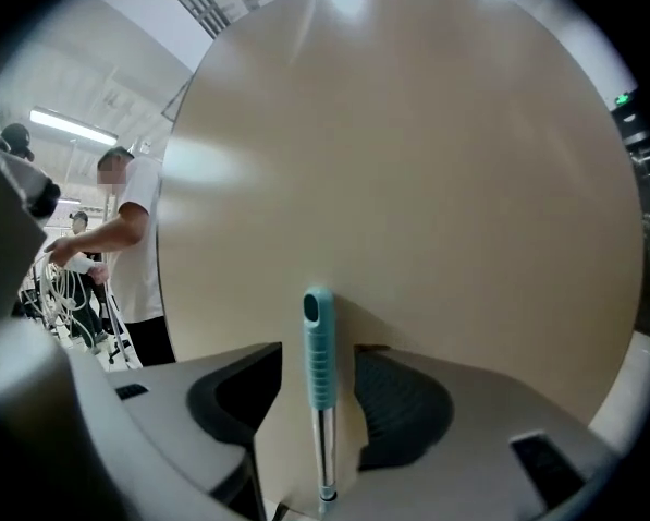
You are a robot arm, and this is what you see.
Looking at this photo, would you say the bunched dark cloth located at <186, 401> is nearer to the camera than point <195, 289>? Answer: not in this picture
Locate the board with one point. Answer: <425, 184>
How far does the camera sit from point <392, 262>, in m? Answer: 0.107 m
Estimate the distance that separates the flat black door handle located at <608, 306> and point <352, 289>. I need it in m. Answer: not visible
